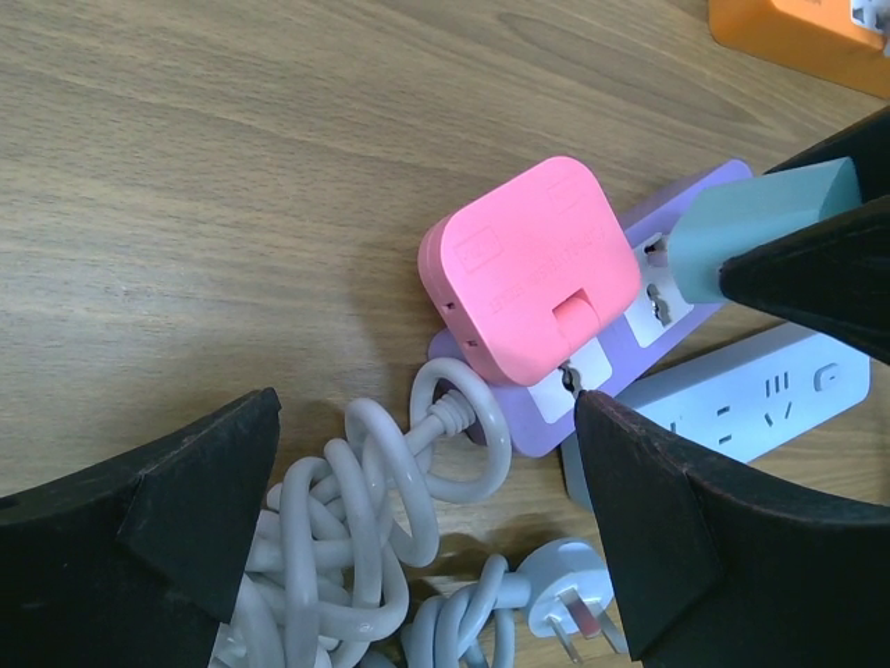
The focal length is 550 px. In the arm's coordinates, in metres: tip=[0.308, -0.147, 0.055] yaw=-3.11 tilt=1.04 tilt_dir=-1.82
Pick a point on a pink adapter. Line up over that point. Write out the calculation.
Pink adapter: pixel (530, 270)
Going straight down, the gripper lands at: (378, 398)
Error right in the picture ~ 0.030 m
Error up in the picture ~ 0.038 m
Picture right, in the arm's axes = (cos(yaw), sin(yaw)) = (cos(-3.11), sin(-3.11)) = (-1.000, -0.032)
Picture up, in the arm's axes = (-sin(yaw), cos(yaw)) = (0.032, -1.000)
Move = error right * picture right + error up * picture up = 0.030 * (-1.000, -0.032) + 0.038 * (0.032, -1.000) = (-0.029, -0.039) m
New position = tip + move = (0.308, -0.147) + (-0.029, -0.039) = (0.279, -0.186) m
Length of the move = sqrt((-0.029)**2 + (-0.039)**2) = 0.049 m
Lined up before the move (within 0.02 m)? 0.049 >= 0.02, so no
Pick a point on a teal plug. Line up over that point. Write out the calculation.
Teal plug: pixel (737, 216)
Going straight down, the gripper lands at: (378, 398)
Error right in the picture ~ 0.082 m
Error up in the picture ~ 0.052 m
Picture right, in the arm's axes = (cos(yaw), sin(yaw)) = (cos(-3.11), sin(-3.11)) = (-1.000, -0.032)
Picture up, in the arm's axes = (-sin(yaw), cos(yaw)) = (0.032, -1.000)
Move = error right * picture right + error up * picture up = 0.082 * (-1.000, -0.032) + 0.052 * (0.032, -1.000) = (-0.080, -0.055) m
New position = tip + move = (0.308, -0.147) + (-0.080, -0.055) = (0.228, -0.202) m
Length of the move = sqrt((-0.080)**2 + (-0.055)**2) = 0.097 m
Lined up before the move (within 0.02 m)? 0.097 >= 0.02, so no
